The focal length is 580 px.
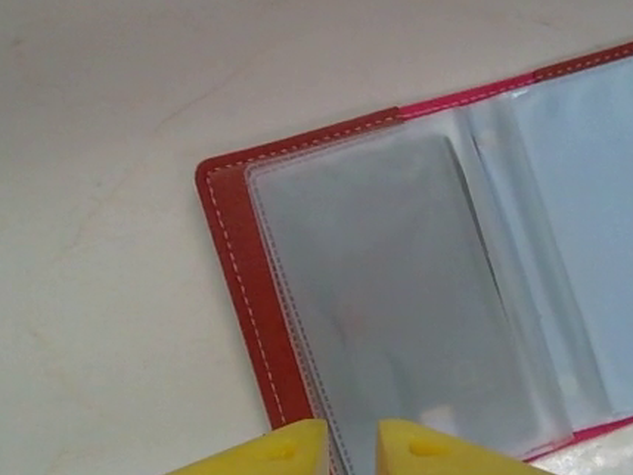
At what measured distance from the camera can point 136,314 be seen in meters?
0.157

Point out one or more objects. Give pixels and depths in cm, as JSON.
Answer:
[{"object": "table", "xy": [49, 174], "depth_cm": 15.9}]

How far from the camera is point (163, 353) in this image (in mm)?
157

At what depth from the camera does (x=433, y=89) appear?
16.5cm

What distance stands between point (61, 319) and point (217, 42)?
8.7 centimetres

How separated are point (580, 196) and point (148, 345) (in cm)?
12.8

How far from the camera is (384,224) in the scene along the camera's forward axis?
0.161 meters

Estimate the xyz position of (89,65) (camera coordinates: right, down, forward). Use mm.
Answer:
(-62, -47, 161)

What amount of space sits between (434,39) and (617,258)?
0.083 m

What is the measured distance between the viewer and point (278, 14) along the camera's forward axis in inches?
6.48

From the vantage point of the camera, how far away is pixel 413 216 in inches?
6.34

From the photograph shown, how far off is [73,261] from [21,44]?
0.201 feet

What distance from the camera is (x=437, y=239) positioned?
16.1 cm

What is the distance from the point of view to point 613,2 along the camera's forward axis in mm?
169

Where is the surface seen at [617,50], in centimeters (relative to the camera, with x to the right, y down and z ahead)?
(9.0, -5.6, 16.7)
